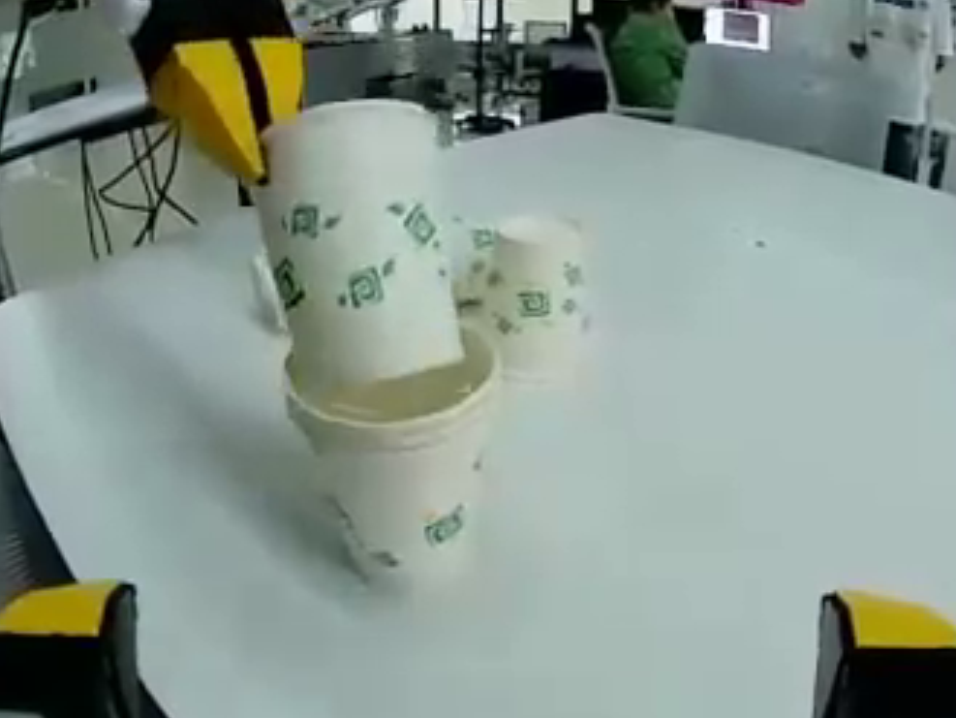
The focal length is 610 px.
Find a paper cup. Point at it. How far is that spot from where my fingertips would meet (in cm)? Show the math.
Where the fingertips would meet: at (524, 555), depth: about 12.8 cm
Paper cup: at (350, 210), depth: about 17.8 cm
Forward = object depth - fingertip depth = 17.8 - 12.8 = 5.0 cm
Right of the fingertips: about -4.8 cm
Down from the fingertips: about -8.3 cm
Total distance = sqrt(forward^2 + right^2 + down^2) = sqrt(5.0^2 + (-4.8)^2 + (-8.3)^2) = 10.8 cm
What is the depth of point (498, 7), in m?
4.537
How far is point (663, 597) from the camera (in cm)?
21.7
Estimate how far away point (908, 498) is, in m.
0.251
